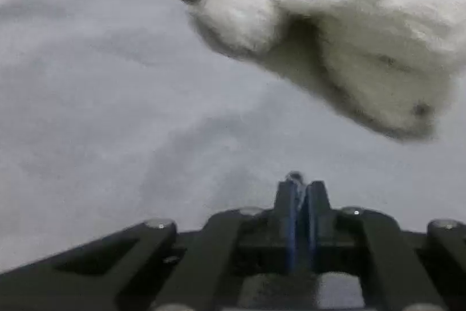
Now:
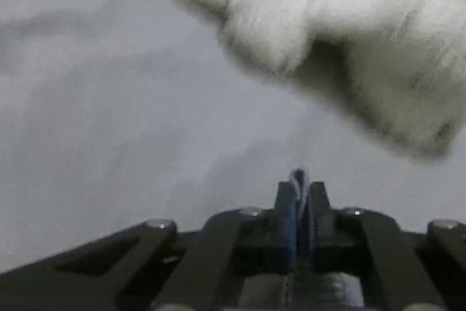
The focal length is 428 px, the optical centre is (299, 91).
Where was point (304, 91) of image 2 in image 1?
[278, 70]
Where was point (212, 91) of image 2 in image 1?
[178, 70]
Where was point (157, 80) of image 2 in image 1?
[123, 60]
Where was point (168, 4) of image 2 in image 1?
out of view
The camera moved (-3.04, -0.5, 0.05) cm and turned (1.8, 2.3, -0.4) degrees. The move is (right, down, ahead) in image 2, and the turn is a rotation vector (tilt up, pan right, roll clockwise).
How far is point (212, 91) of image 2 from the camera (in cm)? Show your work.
In image 1: (178, 70)
Lens distortion: small
Corrected for the turn = (178, 70) rotated by (-1.8, -2.3, 0.4) degrees = (159, 82)
Shift in x = 159 − 212 = -53 px
Pixels from centre = 159 − 299 = -140 px
Depth = (focal length × move right − pixels from centre × move ahead) / shift = (428 × (-3.04) − (-140) × 0.05) / (-53) = (-1301.12 − (-7)) / (-53) = -1294.12 / (-53) = 24.4 cm
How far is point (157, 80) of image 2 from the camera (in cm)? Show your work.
In image 1: (123, 60)
Lens distortion: too large to triangulate
Depth by eye ≈ 21.7 cm
